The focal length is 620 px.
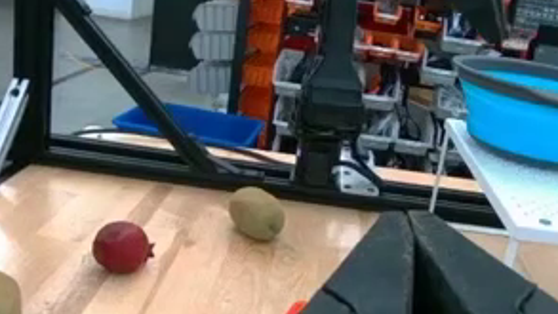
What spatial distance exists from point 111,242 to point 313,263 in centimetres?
19.7

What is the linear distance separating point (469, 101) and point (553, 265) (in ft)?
0.775

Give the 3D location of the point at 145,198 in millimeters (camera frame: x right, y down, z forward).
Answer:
(-153, 48, 743)

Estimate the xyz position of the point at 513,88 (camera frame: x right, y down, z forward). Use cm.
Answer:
(21.2, -6.2, 53.6)

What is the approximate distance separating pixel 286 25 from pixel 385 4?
1.657 feet

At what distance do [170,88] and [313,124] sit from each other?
311.4 centimetres

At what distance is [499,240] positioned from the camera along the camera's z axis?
737 millimetres

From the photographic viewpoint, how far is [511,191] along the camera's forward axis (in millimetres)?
497

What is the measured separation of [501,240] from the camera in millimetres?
738

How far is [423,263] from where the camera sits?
0.274 ft

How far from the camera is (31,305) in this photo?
0.519 metres

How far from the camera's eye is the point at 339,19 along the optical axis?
0.735 meters

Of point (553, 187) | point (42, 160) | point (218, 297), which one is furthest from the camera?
point (42, 160)

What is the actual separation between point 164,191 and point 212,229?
0.368ft

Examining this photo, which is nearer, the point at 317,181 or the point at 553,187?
the point at 553,187

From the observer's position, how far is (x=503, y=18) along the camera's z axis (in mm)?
477

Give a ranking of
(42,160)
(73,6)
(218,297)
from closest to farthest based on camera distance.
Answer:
(218,297)
(73,6)
(42,160)

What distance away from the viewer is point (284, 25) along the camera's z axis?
2.646 m

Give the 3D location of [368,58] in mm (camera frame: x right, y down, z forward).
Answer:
(343, -375, 2301)

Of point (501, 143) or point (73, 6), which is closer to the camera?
point (501, 143)

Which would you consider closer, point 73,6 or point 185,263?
point 185,263

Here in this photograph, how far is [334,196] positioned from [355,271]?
0.712 m

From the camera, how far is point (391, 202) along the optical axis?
0.780 meters
